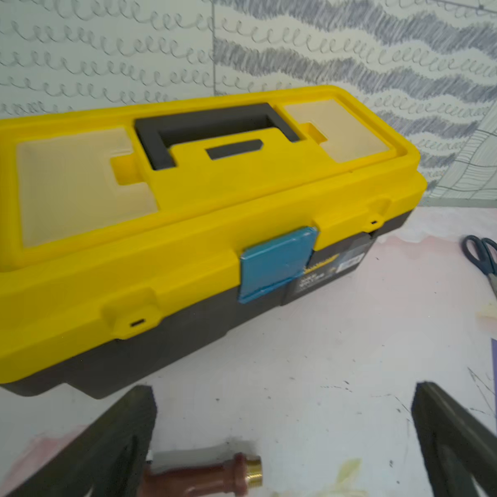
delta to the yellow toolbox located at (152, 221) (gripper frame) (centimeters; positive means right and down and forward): (-8, -2, +9)
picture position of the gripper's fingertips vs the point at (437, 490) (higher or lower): higher
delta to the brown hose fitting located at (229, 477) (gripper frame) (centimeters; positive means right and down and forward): (-4, +17, +6)
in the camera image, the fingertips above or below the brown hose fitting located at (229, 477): above
